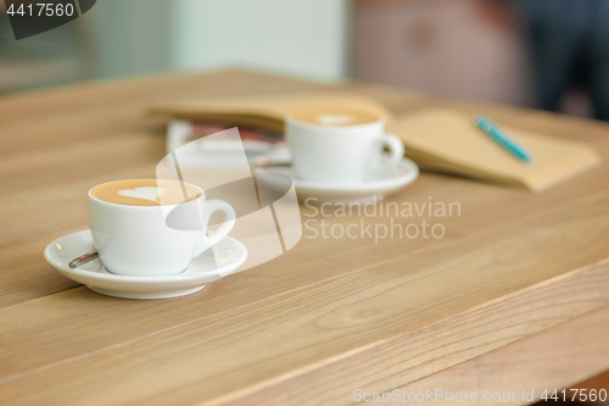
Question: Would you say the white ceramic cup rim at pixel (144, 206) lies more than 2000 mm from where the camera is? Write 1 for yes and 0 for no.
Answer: 0

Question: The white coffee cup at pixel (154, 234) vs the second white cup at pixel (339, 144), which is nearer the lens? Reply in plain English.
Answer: It looks like the white coffee cup is nearer.

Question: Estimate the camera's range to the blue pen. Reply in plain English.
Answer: The depth is 1143 mm.

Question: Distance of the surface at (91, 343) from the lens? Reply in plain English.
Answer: Estimated at 705 mm.

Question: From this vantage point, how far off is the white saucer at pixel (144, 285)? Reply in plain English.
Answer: Roughly 744 mm from the viewpoint.

